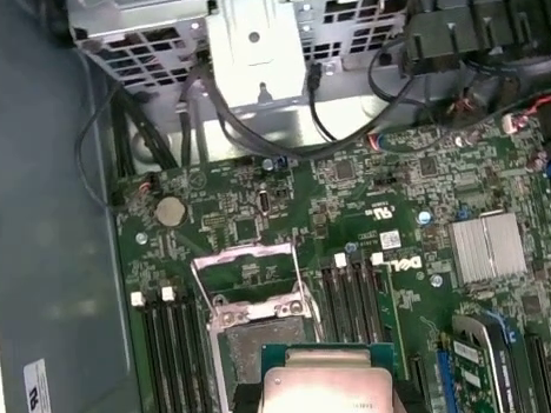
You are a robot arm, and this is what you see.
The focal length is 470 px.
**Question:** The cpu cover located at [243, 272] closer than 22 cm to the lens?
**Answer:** No.

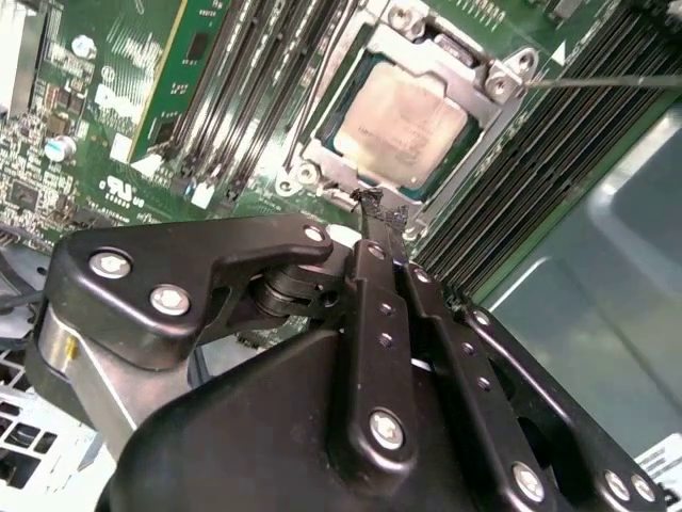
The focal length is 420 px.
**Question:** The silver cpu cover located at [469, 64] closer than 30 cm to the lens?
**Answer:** Yes.

